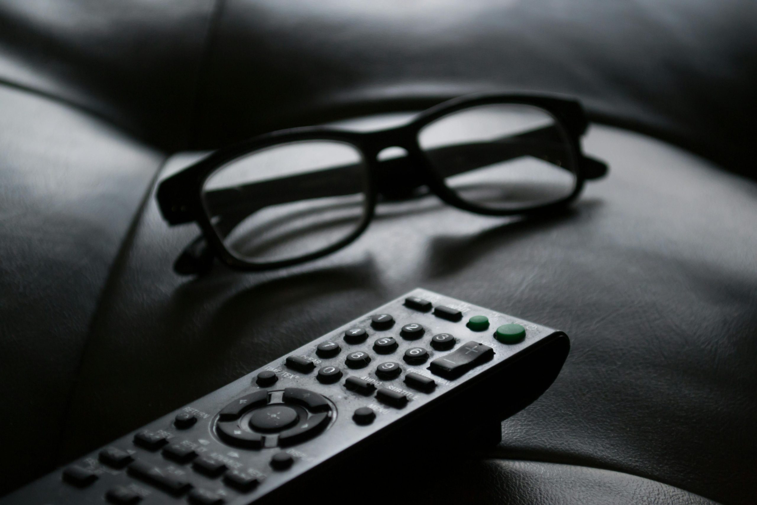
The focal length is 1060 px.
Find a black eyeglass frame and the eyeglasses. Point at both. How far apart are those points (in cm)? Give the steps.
Black eyeglass frame: at (369, 145), depth ≈ 37.3 cm
Eyeglasses: at (369, 170), depth ≈ 37.4 cm
Offset across the image ≈ 0.9 cm
Depth offset = 37.4 - 37.3 = 0.1 cm
Straight-line distance = √(offset across the image² + depth offset²) = √(0.9² + 0.1²) = 0.9 cm
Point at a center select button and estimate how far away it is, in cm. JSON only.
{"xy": [273, 418], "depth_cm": 22.3}
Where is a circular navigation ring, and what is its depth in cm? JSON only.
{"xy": [274, 418], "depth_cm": 22.3}
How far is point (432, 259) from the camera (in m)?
0.324
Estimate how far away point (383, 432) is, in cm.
21.4
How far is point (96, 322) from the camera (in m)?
0.287
